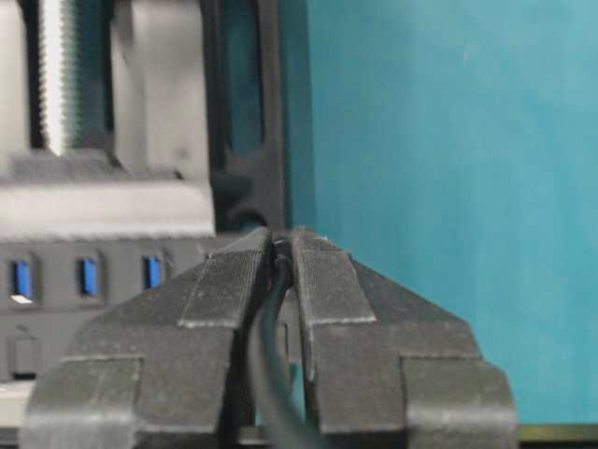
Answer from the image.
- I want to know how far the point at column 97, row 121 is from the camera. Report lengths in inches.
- I'd estimate 9.8 inches.
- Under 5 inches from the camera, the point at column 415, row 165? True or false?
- false
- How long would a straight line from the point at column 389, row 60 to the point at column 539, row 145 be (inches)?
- About 3.1 inches apart.
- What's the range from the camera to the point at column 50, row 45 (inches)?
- 8.2 inches, roughly.
